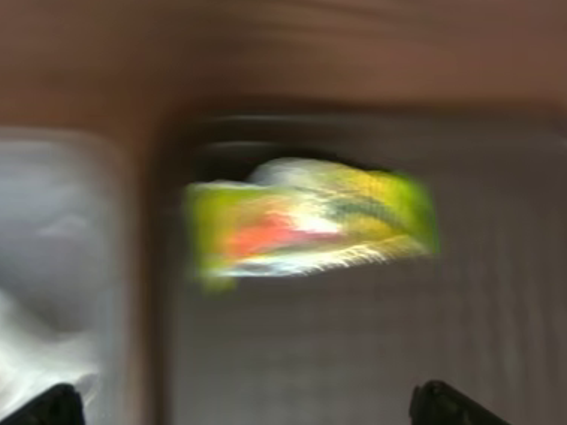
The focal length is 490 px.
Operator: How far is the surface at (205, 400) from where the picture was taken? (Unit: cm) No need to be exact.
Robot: 25 centimetres
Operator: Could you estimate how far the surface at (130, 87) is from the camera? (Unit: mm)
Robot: 265 millimetres
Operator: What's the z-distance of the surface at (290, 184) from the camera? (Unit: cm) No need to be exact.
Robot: 26 centimetres
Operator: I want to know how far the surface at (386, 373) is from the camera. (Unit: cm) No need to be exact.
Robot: 27 centimetres
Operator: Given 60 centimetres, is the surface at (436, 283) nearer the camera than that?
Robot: yes
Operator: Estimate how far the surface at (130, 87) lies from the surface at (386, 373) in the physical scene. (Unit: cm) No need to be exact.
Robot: 21 centimetres
